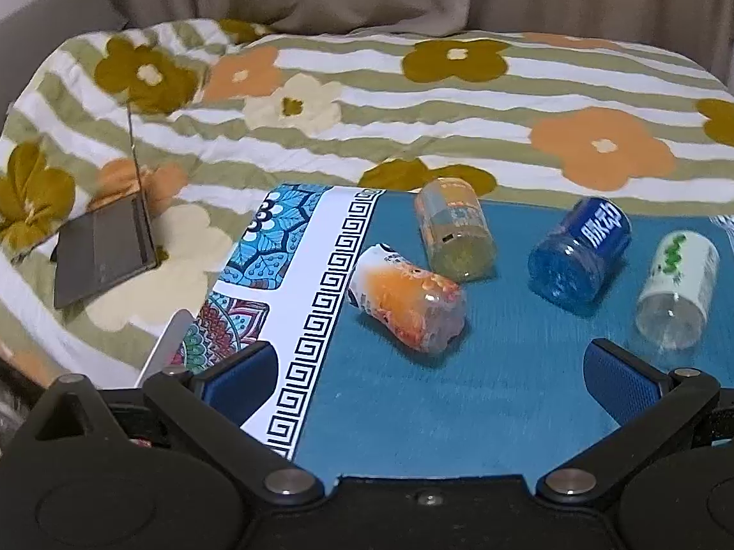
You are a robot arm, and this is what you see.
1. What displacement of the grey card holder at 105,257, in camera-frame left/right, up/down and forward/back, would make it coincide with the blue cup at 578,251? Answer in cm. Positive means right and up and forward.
(69.0, 2.6, -33.4)
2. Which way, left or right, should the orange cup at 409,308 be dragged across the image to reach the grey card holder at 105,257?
left
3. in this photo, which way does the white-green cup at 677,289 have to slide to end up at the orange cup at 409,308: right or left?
left
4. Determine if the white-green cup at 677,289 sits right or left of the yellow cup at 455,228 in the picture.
right
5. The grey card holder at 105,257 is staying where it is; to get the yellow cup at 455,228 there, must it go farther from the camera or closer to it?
farther
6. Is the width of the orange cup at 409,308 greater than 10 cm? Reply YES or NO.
NO
